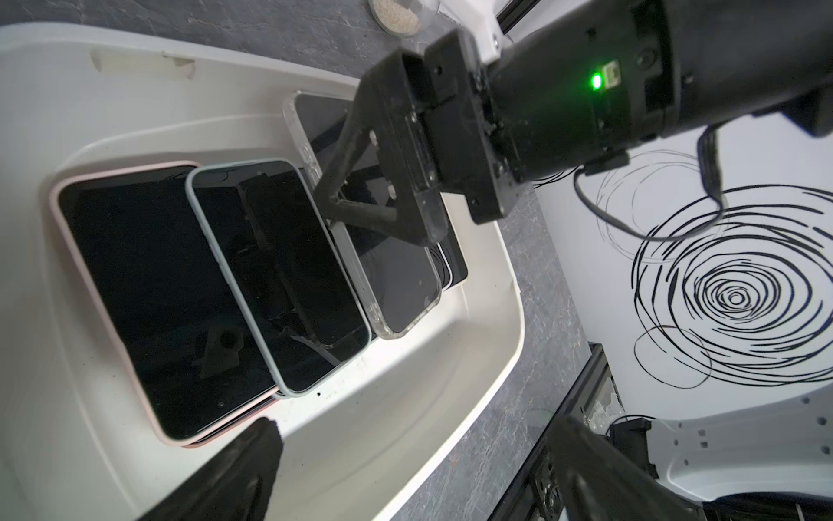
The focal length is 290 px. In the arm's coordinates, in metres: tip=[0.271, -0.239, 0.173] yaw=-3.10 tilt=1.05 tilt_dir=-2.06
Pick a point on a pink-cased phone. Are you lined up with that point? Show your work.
Pink-cased phone: at (261, 400)
Going straight down, the gripper lands at: (267, 406)
Error right in the image ≈ -0.011 m
Error up in the image ≈ 0.004 m
Image right, in the arm's axes = (cos(yaw), sin(yaw)) = (cos(-3.10), sin(-3.10)) = (-0.999, -0.042)
Image up, in the arm's axes = (-sin(yaw), cos(yaw)) = (0.042, -0.999)
Move = error right * image right + error up * image up = -0.011 * (-0.999, -0.042) + 0.004 * (0.042, -0.999) = (0.011, -0.004) m
Goal = tip + move = (0.271, -0.239) + (0.011, -0.004) = (0.282, -0.243) m
Length of the move = sqrt(0.011^2 + (-0.004)^2) = 0.012 m
Lined up (within 0.02 m)? 0.012 < 0.02, so yes
